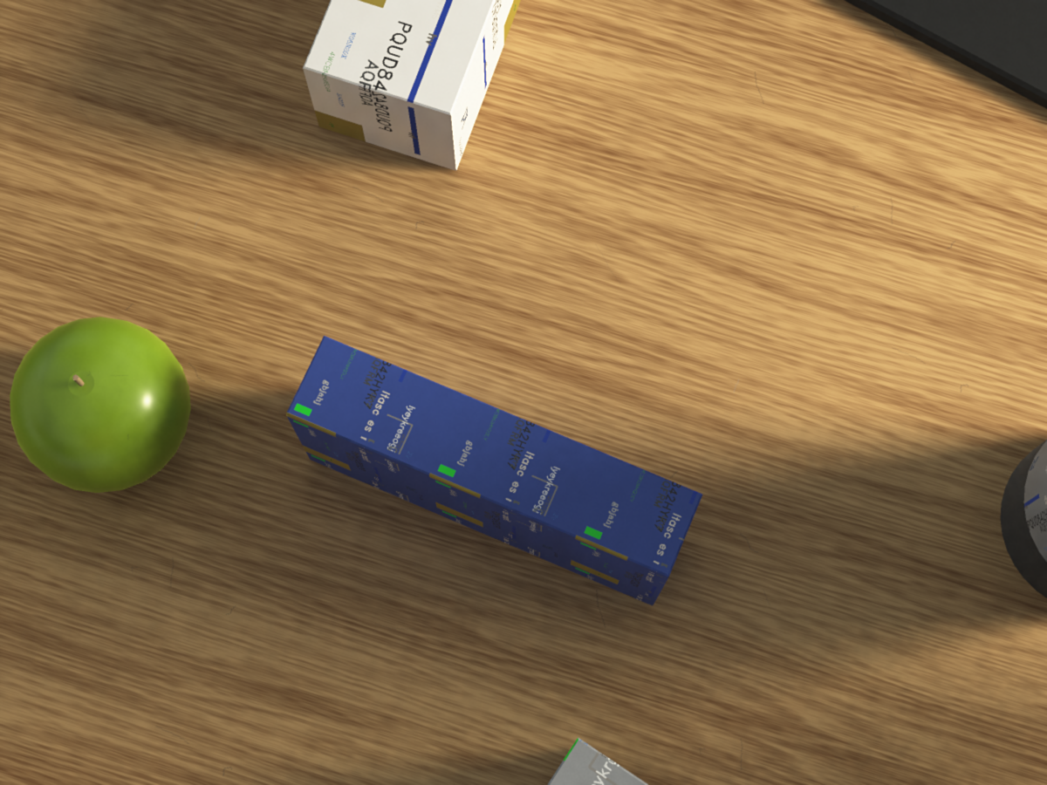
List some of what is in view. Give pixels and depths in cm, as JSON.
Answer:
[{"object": "box", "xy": [491, 470], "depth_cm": 73.1}]

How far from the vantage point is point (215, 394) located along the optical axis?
2.734 ft

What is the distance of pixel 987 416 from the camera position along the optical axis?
832mm

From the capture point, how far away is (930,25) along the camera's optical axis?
87.2cm

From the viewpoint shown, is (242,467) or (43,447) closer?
(43,447)

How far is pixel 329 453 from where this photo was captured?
78.6 centimetres

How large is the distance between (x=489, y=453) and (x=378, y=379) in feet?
0.19

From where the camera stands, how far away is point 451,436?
735 mm

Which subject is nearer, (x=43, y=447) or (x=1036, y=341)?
(x=43, y=447)

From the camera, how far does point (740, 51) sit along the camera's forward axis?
0.88 metres

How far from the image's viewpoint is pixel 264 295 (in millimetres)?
847

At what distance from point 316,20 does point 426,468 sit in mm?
280

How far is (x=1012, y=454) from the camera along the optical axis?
2.713ft

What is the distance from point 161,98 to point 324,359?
21.2cm

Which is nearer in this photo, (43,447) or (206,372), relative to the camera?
(43,447)

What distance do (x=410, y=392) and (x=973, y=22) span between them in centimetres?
36.2

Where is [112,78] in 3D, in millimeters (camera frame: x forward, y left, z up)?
(876, 210, 161)

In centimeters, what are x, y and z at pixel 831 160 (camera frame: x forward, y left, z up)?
(86.6, -15.6, 11.8)
